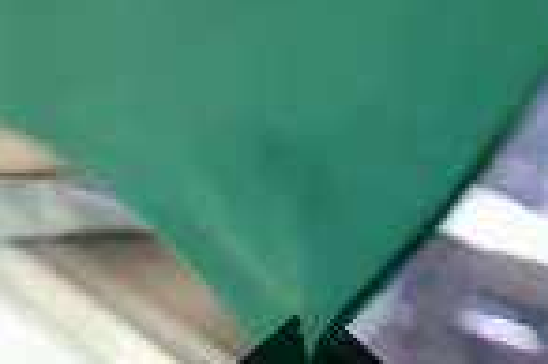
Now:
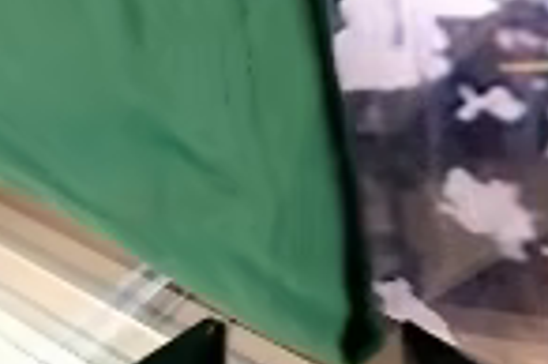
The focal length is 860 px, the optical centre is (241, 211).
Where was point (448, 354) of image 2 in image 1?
on the gripper
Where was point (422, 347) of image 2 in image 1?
on the gripper
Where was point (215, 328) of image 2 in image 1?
on the gripper
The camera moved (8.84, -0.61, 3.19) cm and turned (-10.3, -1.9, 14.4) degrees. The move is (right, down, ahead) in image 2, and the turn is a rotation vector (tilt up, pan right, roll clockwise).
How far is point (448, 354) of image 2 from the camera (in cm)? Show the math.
Match in image 1: it moves with the camera, so can't triangulate
Depth ≈ 14.6 cm
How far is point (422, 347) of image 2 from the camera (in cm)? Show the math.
Match in image 1: it moves with the camera, so can't triangulate
Depth ≈ 15.0 cm
